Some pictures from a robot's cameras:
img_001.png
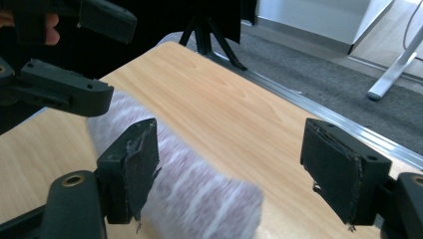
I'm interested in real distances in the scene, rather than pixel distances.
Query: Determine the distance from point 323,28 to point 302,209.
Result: 1478 millimeters
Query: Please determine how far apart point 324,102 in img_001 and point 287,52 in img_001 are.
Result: 487 millimeters
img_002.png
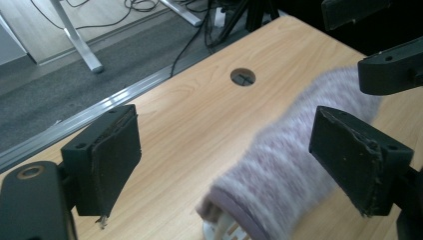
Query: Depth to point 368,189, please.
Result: 68 millimeters
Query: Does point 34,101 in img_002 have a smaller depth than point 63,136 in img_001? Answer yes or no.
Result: No
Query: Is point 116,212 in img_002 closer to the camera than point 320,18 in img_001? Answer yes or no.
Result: Yes
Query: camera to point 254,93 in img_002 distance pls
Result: 393 millimeters
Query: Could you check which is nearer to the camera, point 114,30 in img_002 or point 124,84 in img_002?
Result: Point 124,84 in img_002
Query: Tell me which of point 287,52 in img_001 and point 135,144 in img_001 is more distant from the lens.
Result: Point 287,52 in img_001
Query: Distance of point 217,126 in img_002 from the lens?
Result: 352 millimeters
